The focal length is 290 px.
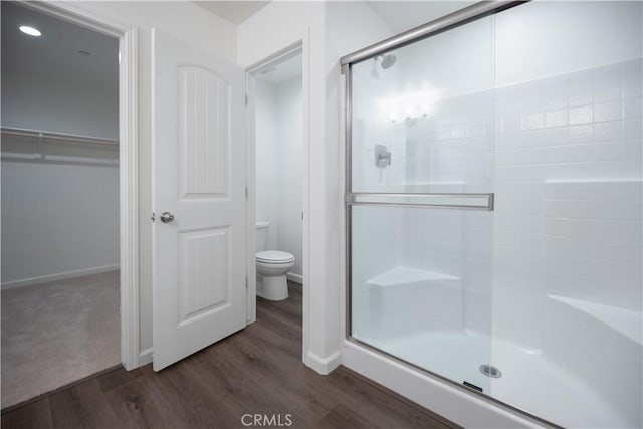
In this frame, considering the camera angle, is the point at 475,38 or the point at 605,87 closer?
the point at 475,38

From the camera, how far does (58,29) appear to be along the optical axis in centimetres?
234

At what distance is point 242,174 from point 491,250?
1.82m

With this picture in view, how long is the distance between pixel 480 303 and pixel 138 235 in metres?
2.16

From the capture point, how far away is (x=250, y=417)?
1.34 metres

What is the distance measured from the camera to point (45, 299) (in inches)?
108

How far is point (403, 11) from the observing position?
79.5 inches

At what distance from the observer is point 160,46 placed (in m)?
1.62

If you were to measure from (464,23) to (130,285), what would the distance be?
224 cm

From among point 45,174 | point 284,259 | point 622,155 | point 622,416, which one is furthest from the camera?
point 45,174

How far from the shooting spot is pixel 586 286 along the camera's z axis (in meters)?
1.63

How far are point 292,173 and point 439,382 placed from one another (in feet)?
8.21

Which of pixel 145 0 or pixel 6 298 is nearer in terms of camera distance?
pixel 145 0

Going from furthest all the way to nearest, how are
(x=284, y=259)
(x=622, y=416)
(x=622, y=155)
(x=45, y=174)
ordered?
(x=45, y=174) > (x=284, y=259) > (x=622, y=155) > (x=622, y=416)

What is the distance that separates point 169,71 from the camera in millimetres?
1666

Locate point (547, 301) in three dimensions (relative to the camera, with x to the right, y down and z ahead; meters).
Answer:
(1.36, 0.53, 1.73)

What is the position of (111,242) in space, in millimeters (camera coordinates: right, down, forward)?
(-2789, 373, 3807)

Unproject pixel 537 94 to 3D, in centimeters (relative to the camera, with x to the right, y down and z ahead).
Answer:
(134, -74, 179)

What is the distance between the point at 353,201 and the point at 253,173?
93 centimetres

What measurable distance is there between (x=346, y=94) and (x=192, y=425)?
1.86m

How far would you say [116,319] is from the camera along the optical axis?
92.5 inches

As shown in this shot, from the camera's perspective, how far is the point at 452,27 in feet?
4.37

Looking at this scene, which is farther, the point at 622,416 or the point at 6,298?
the point at 6,298
